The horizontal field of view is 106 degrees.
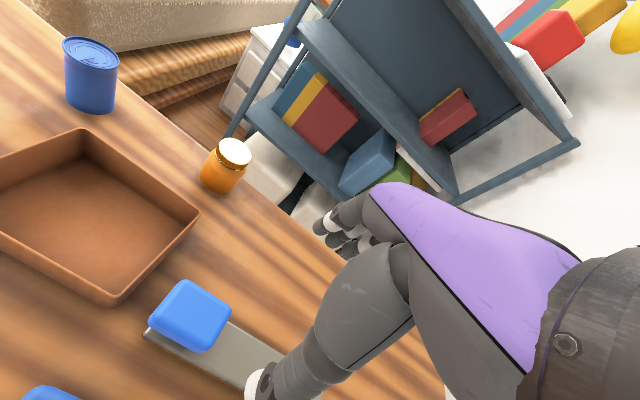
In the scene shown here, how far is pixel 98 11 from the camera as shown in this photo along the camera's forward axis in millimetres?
716

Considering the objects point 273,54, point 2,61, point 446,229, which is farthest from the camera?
point 273,54

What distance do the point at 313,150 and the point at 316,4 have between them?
2205mm

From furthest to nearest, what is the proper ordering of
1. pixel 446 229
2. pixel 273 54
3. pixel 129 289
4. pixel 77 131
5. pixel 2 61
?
pixel 273 54 → pixel 2 61 → pixel 77 131 → pixel 129 289 → pixel 446 229

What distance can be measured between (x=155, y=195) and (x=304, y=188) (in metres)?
1.364

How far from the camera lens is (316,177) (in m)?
1.135

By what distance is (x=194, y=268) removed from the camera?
36.2 centimetres

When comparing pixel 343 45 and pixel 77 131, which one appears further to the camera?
pixel 343 45

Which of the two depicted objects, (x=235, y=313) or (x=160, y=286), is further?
(x=235, y=313)

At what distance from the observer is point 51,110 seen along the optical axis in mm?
348

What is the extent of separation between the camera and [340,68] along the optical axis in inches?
33.72

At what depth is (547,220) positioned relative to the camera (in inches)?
28.85

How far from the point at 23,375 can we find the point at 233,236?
256mm

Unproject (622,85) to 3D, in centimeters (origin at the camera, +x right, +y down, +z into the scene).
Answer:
(104.1, -39.4, 83.6)

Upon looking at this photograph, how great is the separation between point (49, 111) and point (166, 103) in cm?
99.5

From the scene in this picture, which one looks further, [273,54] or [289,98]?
[289,98]

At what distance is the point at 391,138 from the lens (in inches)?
47.75

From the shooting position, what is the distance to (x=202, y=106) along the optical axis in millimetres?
1522

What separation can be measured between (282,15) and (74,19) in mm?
1534

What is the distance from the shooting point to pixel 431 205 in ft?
0.290

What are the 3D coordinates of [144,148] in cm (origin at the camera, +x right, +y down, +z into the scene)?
(-29.3, -8.6, 40.5)

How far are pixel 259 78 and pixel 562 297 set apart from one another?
1.021 m

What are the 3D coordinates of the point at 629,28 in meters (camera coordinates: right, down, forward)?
(0.834, -0.462, 0.655)
